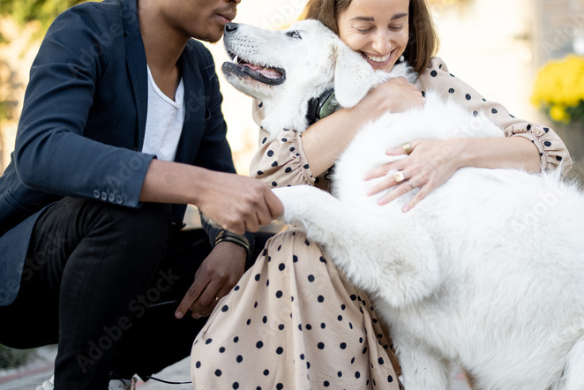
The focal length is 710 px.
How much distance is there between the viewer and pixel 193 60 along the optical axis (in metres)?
2.50

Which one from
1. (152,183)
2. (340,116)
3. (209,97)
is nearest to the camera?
(152,183)

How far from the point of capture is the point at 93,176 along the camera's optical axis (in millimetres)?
1778

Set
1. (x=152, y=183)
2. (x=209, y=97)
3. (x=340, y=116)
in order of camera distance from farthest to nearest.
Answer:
1. (x=209, y=97)
2. (x=340, y=116)
3. (x=152, y=183)

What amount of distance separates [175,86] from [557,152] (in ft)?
4.17

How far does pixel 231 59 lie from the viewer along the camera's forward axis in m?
2.35

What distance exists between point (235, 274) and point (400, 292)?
63cm

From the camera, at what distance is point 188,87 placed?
2.43m

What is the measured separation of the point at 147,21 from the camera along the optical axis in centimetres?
231

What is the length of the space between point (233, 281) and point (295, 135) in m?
0.50

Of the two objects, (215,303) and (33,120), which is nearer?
(33,120)

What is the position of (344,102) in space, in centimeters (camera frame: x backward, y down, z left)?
(-210, -27, -16)

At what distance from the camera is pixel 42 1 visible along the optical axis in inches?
306

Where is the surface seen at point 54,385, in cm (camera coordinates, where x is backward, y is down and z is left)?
(-197, 51, 63)

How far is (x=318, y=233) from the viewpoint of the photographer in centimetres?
184

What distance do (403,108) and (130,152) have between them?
81 centimetres

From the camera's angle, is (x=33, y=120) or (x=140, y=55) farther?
(x=140, y=55)

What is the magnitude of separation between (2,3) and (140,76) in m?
6.51

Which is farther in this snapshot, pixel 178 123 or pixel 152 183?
pixel 178 123

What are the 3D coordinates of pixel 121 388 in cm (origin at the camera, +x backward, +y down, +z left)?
(-237, 63, 55)

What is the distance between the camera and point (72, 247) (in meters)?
2.00

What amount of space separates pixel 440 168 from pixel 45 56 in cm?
114

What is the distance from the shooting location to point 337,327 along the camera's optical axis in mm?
1925
